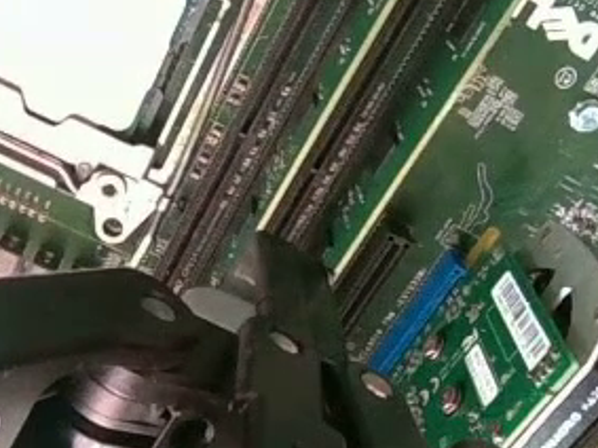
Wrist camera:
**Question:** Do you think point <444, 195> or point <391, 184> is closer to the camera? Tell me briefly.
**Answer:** Closer: point <391, 184>

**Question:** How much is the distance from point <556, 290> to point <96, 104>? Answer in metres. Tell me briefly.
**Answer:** About 0.12 m, straight-line.

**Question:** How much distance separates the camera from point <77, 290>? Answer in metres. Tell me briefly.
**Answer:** I'd say 0.11 m.

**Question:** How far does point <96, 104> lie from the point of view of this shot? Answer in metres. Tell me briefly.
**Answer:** Looks like 0.21 m.

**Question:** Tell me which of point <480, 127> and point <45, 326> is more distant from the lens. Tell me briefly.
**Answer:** I think point <480, 127>.

